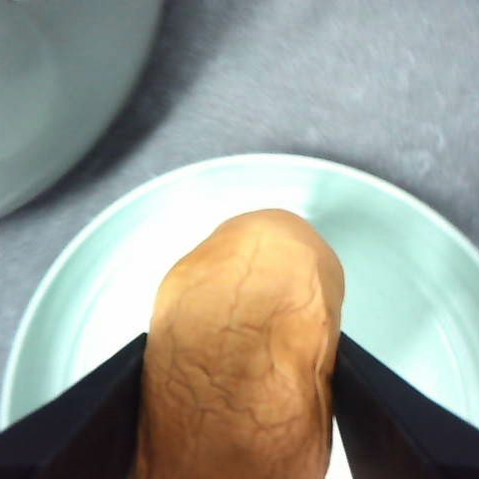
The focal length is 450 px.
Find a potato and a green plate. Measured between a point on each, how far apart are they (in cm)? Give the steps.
Potato: pixel (244, 331), depth ≈ 9.3 cm
Green plate: pixel (429, 306), depth ≈ 17.4 cm
Gap in the image plane ≈ 7.3 cm
Depth gap = 17.4 − 9.3 = 8.1 cm
Straight-line distance = √(gap in the image plane² + depth gap²) = √(7.3² + 8.1²) = 10.9 cm
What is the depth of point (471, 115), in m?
0.193
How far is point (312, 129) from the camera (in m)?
0.206
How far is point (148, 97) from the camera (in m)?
0.226
